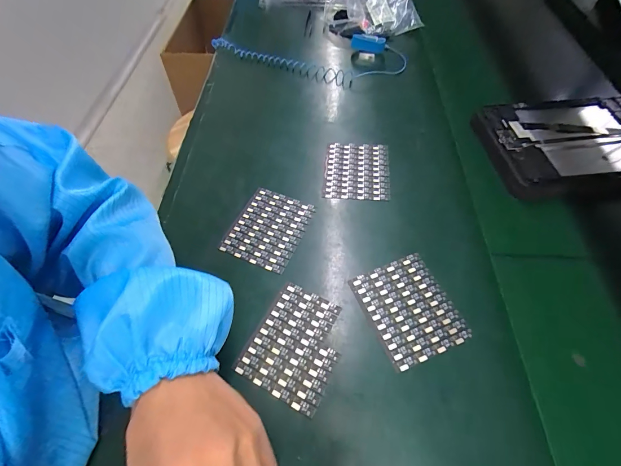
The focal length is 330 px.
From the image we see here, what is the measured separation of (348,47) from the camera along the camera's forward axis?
1.911ft

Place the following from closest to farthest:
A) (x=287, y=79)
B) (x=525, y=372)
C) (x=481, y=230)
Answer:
1. (x=525, y=372)
2. (x=481, y=230)
3. (x=287, y=79)

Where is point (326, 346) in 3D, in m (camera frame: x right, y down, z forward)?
(0.015, 0.106, 0.305)

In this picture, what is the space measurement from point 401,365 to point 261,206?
23.1cm

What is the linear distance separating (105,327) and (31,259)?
0.099 metres

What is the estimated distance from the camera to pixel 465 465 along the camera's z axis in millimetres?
252

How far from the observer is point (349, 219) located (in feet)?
1.268

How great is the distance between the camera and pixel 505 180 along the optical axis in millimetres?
390

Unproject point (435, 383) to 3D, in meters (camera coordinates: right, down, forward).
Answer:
(0.110, 0.132, 0.286)

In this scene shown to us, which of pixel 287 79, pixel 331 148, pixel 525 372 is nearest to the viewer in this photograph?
pixel 525 372

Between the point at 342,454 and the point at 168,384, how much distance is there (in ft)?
0.484

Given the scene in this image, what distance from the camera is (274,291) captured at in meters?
0.337

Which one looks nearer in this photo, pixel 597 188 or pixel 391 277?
pixel 391 277

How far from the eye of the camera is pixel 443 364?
0.294 m

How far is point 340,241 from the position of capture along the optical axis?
369mm

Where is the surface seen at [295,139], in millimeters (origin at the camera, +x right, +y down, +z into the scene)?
(-22, -138, 481)

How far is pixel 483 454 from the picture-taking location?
0.256 m

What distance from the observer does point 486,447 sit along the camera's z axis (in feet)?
0.851

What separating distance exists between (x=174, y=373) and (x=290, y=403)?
111 mm

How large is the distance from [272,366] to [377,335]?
0.101 metres

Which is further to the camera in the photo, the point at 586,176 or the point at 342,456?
the point at 586,176

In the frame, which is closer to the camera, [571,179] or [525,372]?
[525,372]

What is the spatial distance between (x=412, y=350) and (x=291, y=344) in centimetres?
11.2
